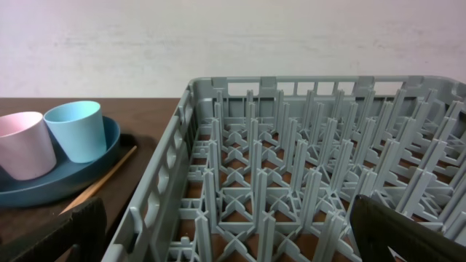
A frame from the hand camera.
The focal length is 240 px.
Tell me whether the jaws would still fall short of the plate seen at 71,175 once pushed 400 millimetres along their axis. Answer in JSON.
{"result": false}
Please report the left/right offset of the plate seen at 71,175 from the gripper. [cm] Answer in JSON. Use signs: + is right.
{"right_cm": -20.7}
